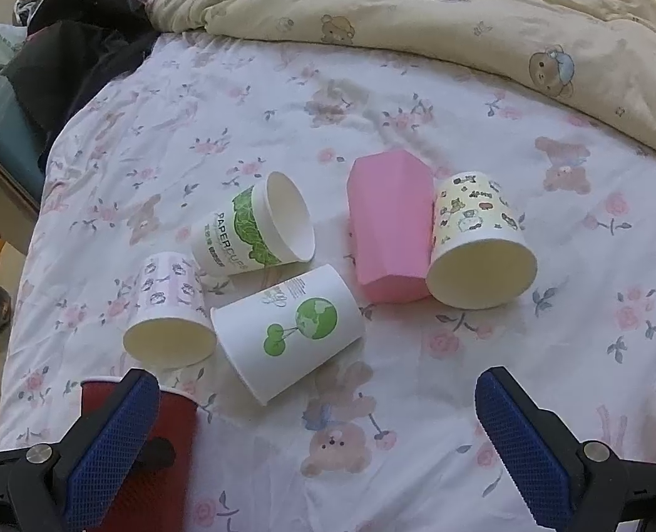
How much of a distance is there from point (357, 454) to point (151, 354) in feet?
0.55

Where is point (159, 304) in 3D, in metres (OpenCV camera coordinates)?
(-0.116, 0.027, 0.248)

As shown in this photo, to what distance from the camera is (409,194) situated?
9.99 inches

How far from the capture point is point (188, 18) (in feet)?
2.21

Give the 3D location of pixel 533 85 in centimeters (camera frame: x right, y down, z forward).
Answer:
(20.3, -17.6, 30.9)

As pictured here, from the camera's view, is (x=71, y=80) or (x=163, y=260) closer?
(x=163, y=260)

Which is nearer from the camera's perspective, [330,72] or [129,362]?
[129,362]

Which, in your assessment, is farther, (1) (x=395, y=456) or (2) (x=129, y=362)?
(2) (x=129, y=362)

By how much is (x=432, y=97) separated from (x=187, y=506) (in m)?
0.42

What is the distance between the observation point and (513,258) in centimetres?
20.6

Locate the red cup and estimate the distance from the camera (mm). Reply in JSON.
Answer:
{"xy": [145, 497], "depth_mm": 180}

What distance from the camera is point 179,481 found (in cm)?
20.7

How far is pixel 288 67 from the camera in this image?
486mm

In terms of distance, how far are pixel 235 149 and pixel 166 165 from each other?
0.10 meters

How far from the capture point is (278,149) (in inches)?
15.72

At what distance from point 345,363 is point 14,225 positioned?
0.98 m

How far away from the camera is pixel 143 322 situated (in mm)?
238

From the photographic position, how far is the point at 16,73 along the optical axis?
0.48 m
